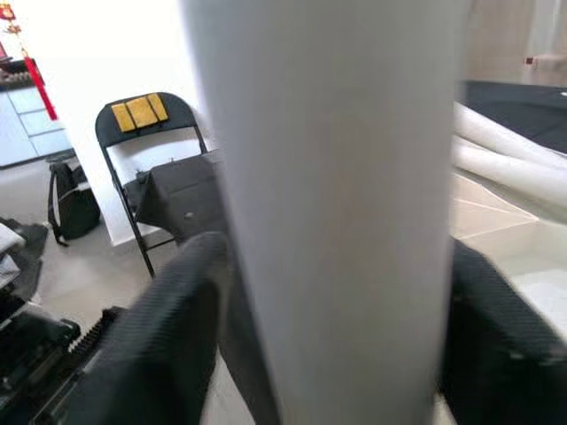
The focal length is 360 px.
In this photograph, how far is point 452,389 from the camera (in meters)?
0.066

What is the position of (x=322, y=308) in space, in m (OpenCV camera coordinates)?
(0.006, 0.017, 0.061)

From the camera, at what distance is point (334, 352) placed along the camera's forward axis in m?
0.064

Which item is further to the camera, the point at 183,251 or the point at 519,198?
the point at 519,198

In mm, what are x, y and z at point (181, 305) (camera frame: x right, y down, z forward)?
(-19, 17, 65)

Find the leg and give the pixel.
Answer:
(328, 222)

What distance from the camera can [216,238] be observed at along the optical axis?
9.2 centimetres

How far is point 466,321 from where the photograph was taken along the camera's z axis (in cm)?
6.2

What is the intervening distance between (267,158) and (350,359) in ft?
0.124

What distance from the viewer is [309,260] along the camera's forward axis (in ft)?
0.193

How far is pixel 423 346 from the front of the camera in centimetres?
6.4

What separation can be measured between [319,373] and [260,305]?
0.017 metres

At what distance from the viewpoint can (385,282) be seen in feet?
0.190

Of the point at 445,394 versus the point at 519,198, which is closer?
the point at 445,394

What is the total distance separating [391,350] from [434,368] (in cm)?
1.1

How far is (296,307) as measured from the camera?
63mm

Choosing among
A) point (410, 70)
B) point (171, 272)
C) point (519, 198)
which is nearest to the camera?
point (410, 70)

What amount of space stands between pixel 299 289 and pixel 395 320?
0.017 metres

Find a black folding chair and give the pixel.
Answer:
(146, 133)
